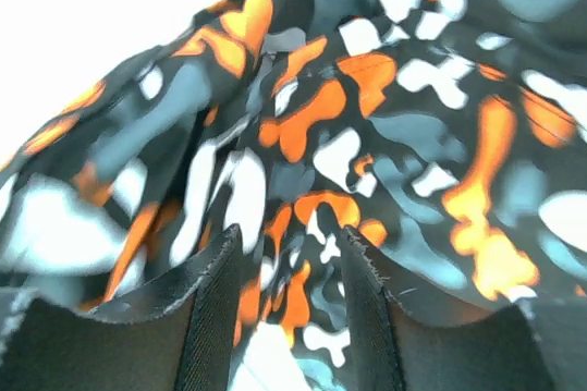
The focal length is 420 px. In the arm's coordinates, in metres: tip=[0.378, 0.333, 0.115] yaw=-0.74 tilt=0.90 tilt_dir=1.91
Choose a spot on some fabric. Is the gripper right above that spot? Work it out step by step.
Fabric: at (449, 117)
Where the gripper would land: (413, 149)
Gap right in the picture ≈ 0.011 m
Gap up in the picture ≈ 0.018 m
Picture right, in the arm's axes = (cos(yaw), sin(yaw)) = (cos(-0.74), sin(-0.74)) = (0.738, -0.674)
Picture up, in the arm's axes = (-sin(yaw), cos(yaw)) = (0.674, 0.738)
Move = gap right × picture right + gap up × picture up = 0.011 × (0.738, -0.674) + 0.018 × (0.674, 0.738) = (0.020, 0.006) m
Target = tip + move = (0.378, 0.333) + (0.020, 0.006) = (0.398, 0.339) m
Distance to move = √(0.020² + 0.006²) = 0.021 m
Lined up (within 0.02 m)? 0.021 ≥ 0.02, so no
